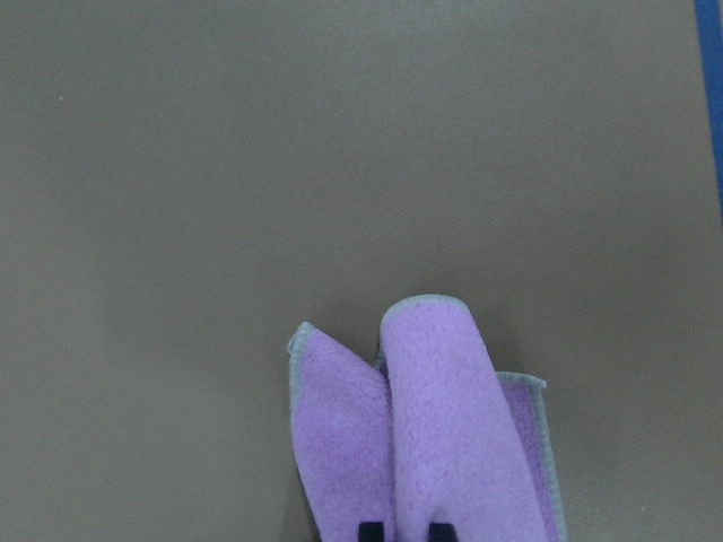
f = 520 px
1. How far into the scene is the spot at column 139, row 282, counting from the camera?
approx. 0.235 meters
2. How far apart are the spot at column 128, row 69 and the spot at column 73, row 61 in real space, point to point?
approx. 0.025 meters
3. Under 0.11 meters from the camera, the spot at column 647, row 478?
no
